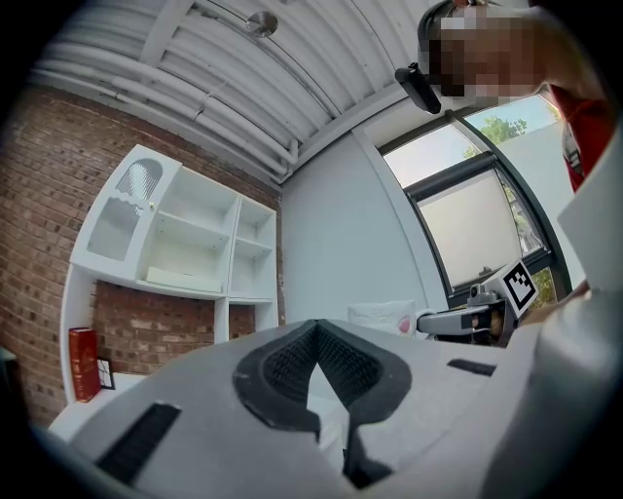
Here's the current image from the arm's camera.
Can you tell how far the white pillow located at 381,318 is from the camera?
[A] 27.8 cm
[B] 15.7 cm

[B] 15.7 cm

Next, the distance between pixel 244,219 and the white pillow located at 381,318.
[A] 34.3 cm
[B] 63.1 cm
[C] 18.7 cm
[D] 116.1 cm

[D] 116.1 cm

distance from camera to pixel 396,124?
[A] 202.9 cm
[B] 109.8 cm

[B] 109.8 cm

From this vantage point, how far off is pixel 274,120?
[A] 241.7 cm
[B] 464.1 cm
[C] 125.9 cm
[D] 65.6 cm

[C] 125.9 cm

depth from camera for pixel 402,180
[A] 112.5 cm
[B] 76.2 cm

[A] 112.5 cm

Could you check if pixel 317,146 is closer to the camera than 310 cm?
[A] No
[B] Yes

[B] Yes

